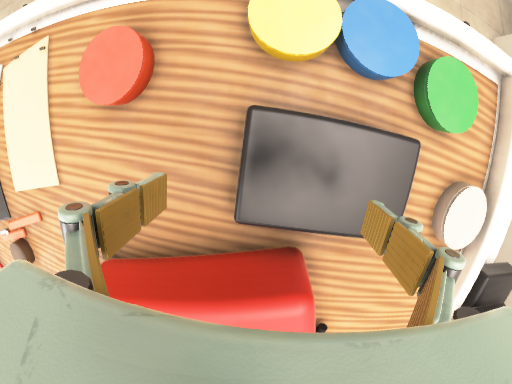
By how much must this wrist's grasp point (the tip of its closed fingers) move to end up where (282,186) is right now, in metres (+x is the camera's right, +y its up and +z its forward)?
(0.020, 0.017, 0.065)

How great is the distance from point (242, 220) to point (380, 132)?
19.1 cm

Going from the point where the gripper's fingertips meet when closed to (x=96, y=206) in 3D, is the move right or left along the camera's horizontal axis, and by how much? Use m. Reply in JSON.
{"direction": "left", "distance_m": 0.102}

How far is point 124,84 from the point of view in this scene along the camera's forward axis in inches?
9.67

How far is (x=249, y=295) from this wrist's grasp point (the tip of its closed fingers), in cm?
10.4

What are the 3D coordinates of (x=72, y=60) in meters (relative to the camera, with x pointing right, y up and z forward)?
(-0.296, 0.212, 0.263)

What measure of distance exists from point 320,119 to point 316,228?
126 mm

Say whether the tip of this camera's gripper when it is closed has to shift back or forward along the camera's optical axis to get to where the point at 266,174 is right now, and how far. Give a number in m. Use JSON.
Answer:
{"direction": "forward", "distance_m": 0.061}

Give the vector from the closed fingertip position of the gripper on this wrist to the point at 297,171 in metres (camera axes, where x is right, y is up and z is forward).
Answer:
(0.036, 0.033, 0.059)

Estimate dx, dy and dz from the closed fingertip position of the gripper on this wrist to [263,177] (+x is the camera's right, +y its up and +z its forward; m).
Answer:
(-0.001, 0.026, 0.063)

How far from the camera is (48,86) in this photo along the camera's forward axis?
0.275 metres

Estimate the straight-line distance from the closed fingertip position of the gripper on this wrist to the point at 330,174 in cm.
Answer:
9.9

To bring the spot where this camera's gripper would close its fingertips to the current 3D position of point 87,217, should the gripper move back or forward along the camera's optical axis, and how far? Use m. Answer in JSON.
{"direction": "back", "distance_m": 0.101}

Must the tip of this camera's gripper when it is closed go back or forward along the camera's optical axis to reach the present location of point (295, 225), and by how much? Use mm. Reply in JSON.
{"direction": "forward", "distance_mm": 77}

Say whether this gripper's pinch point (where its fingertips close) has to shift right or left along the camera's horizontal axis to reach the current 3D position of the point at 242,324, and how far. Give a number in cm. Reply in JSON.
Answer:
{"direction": "left", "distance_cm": 2.4}

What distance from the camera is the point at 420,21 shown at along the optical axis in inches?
8.51

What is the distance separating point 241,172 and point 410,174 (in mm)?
208

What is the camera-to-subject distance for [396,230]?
14.4 cm

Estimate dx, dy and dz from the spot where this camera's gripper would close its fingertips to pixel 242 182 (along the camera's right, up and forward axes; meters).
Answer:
(-0.025, 0.021, 0.066)

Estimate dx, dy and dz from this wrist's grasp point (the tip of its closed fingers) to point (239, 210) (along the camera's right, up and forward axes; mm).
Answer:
(-29, -11, 75)
